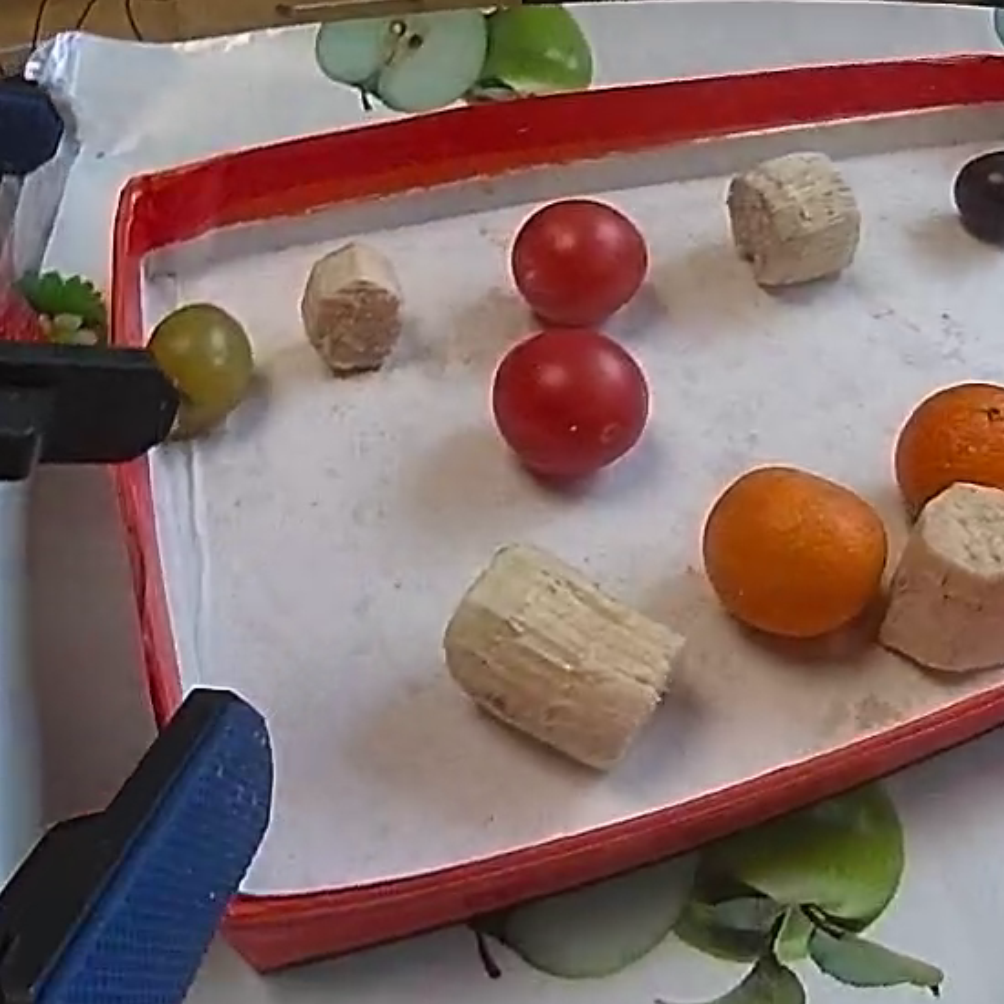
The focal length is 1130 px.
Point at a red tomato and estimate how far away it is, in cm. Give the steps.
Position in the image: (564, 398)
Opposite edges: (503, 437), (634, 362)
Span in pixels = √((634 − 503)² + (437 − 362)²) = 151 px
Actual span ≈ 3.1 cm
Depth = focal length × actual span / span in pixels = 1130 × 3.1 / 151 = 23.2 cm
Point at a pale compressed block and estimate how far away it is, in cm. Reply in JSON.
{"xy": [981, 563], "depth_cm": 19.7}
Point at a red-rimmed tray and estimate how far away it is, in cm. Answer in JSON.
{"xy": [311, 546], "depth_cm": 22.4}
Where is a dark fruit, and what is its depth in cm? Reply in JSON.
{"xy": [1001, 192], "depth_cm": 31.5}
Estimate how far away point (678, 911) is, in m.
0.176
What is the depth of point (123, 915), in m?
0.077
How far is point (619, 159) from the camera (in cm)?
32.7
